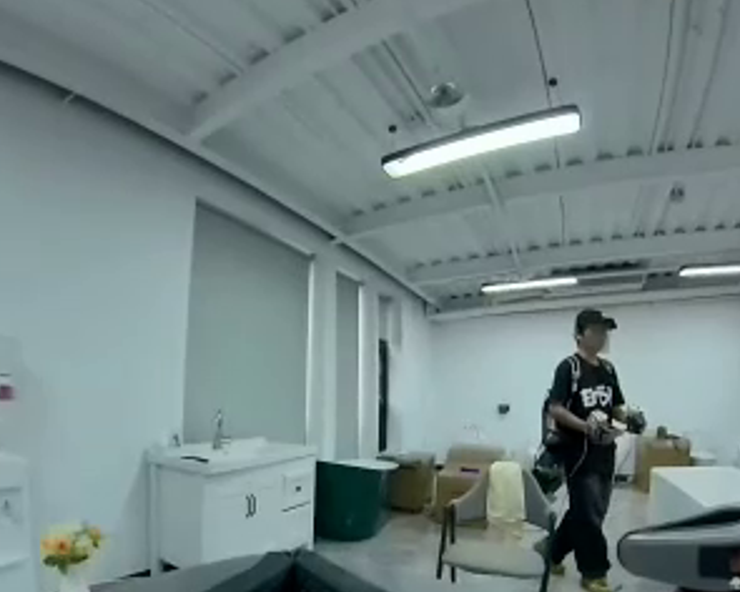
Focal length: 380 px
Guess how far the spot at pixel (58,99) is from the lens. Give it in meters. 1.602 meters.
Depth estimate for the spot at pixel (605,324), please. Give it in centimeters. 237.1 centimeters.
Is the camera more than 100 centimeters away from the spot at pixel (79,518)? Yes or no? Yes.
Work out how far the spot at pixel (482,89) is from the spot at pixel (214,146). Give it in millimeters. 1737 millimeters.
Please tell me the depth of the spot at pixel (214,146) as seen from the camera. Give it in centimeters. 239.2 centimeters.
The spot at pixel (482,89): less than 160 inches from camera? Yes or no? Yes.
